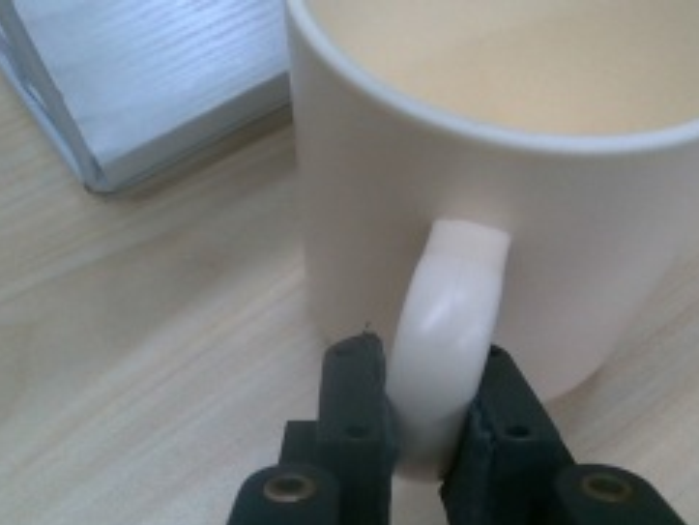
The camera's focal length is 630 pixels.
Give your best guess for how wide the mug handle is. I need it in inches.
About 0.5 inches across.
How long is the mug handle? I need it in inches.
Probably 1.5 inches.
